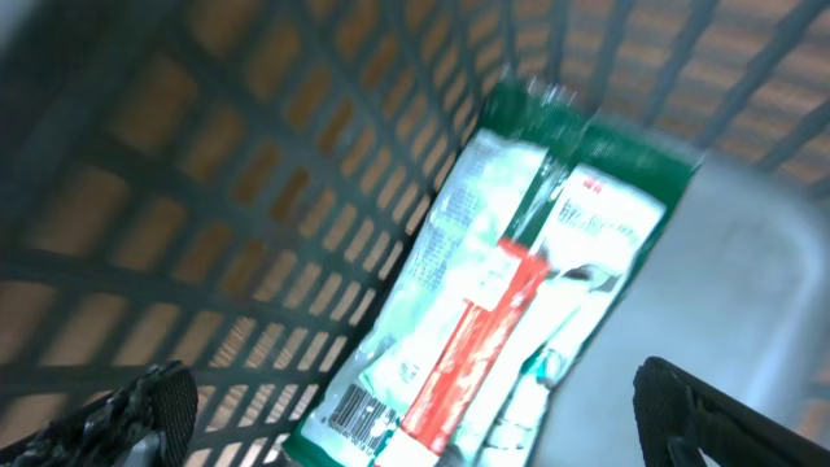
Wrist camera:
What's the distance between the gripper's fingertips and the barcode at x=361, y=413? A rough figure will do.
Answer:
about 19 centimetres
